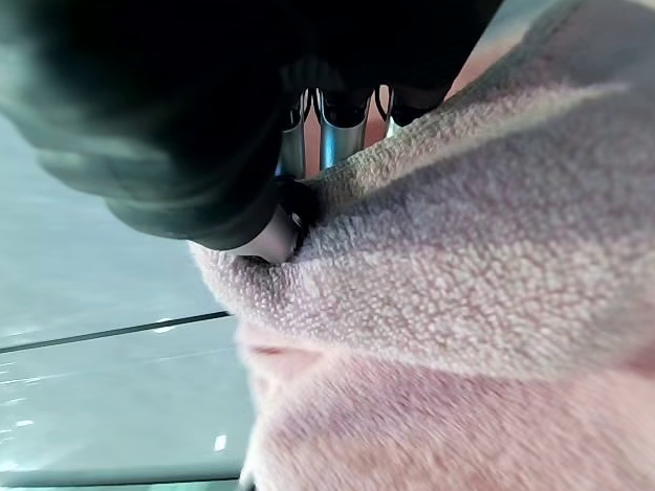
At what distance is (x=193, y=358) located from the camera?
310 millimetres

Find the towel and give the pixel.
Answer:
(464, 290)

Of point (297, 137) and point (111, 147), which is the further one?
point (297, 137)

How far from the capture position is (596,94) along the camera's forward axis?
0.11m

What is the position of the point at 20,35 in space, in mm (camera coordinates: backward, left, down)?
(-36, 35, -24)

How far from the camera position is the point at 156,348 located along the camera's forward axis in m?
0.31

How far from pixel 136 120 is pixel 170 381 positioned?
34.1 cm

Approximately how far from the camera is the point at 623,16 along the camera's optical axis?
0.382 feet

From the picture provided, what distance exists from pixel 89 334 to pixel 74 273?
0.211 feet

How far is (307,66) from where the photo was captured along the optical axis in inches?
2.75

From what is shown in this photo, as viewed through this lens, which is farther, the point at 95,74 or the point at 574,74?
the point at 574,74

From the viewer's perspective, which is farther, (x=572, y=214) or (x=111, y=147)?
(x=572, y=214)

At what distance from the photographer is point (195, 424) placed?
333 millimetres

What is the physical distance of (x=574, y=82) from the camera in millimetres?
115

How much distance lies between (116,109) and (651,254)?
0.15 m

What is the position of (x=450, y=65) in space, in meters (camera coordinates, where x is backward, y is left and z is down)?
(-0.081, -0.029, -0.042)

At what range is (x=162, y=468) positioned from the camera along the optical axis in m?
0.35
